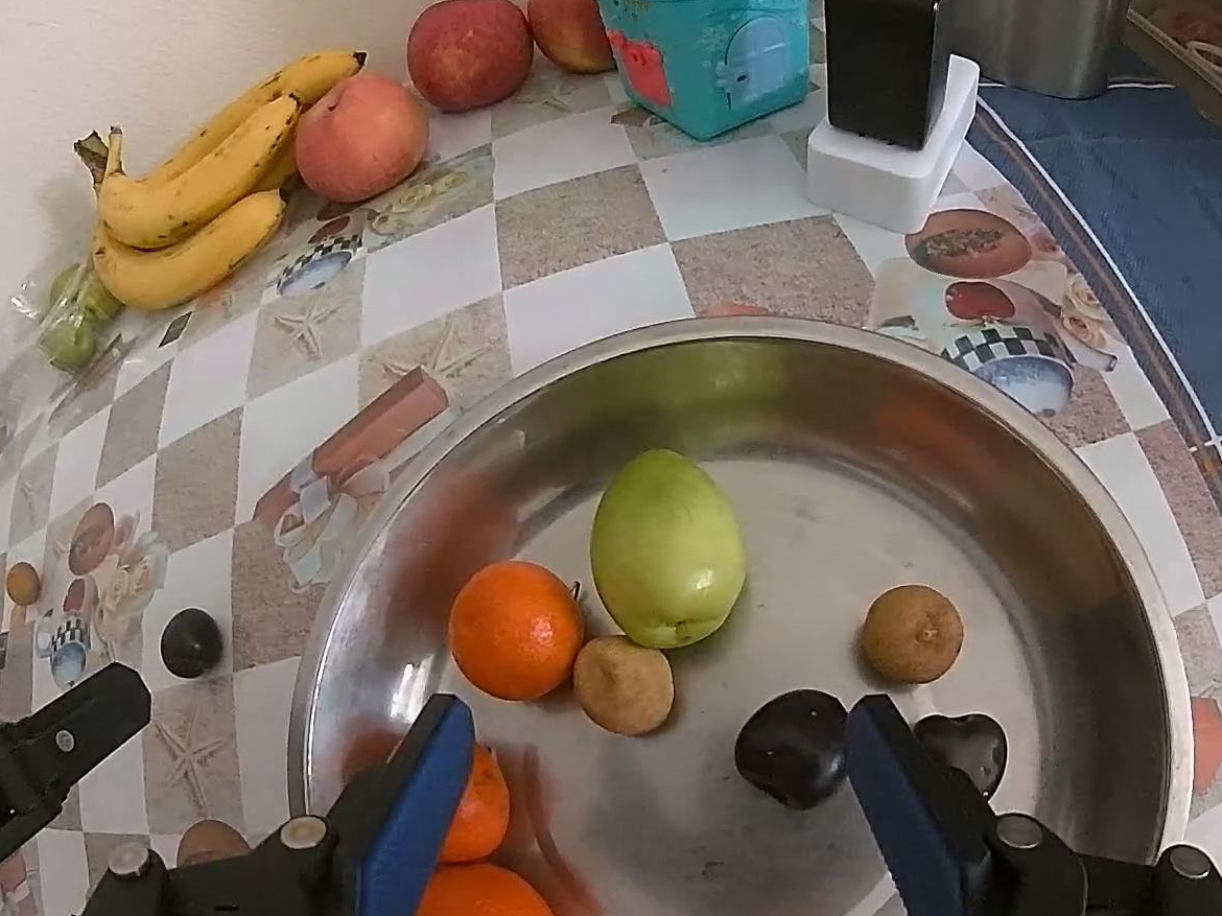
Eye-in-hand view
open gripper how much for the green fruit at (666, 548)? Roughly 37 mm
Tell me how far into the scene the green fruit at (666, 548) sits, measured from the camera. Roughly 147 mm
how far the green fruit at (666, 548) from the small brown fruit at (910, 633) Roughly 61 mm
